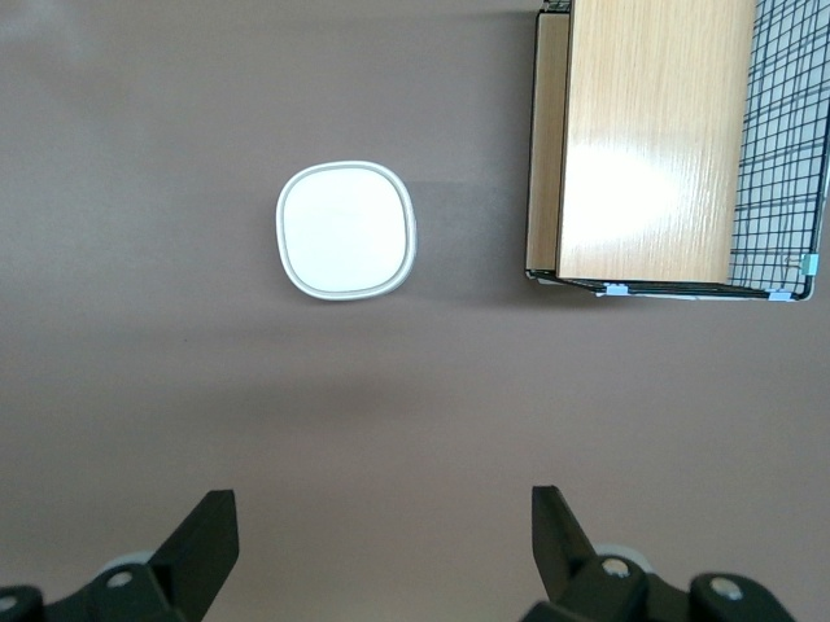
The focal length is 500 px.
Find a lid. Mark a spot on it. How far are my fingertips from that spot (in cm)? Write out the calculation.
Where the fingertips would meet: pixel (389, 483), depth ≈ 15.5 cm
Lid: pixel (344, 213), depth ≈ 47.2 cm
Forward = object depth - fingertip depth = 47.2 - 15.5 = 31.7 cm
Right of the fingertips ≈ -6.2 cm
Down from the fingertips ≈ -14.7 cm
Total distance = sqrt(forward^2 + right^2 + down^2) = sqrt(31.7^2 + (-6.2)^2 + (-14.7)^2) = 35.5 cm
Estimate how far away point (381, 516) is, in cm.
64.9
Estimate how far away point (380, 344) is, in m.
0.62
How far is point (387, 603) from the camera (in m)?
0.66
